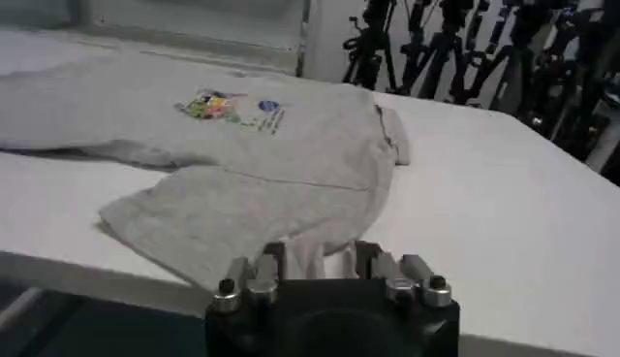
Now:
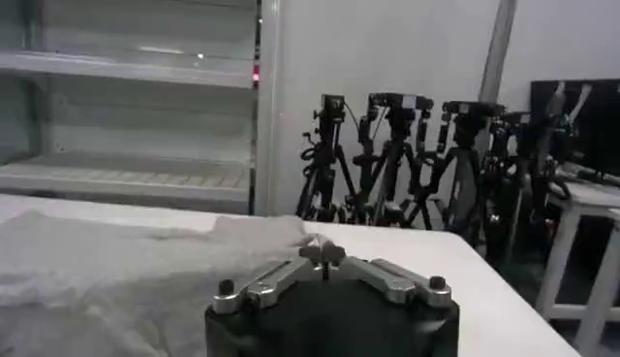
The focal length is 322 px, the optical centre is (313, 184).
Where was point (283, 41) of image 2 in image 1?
out of view
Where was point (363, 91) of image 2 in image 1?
out of view
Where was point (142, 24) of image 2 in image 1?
out of view
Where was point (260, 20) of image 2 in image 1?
out of view
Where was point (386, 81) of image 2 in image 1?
out of view
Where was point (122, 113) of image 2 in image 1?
out of view
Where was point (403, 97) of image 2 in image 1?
out of view
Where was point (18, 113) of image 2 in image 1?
out of view
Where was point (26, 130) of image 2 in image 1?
out of view
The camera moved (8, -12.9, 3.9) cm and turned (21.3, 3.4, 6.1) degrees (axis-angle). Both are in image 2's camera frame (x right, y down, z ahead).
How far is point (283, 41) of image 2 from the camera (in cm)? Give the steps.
Same point in image 1: out of view, so can't triangulate
Estimated depth ≈ 145.0 cm
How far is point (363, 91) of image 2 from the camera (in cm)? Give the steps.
Same point in image 1: out of view, so can't triangulate
Estimated depth ≈ 154.8 cm
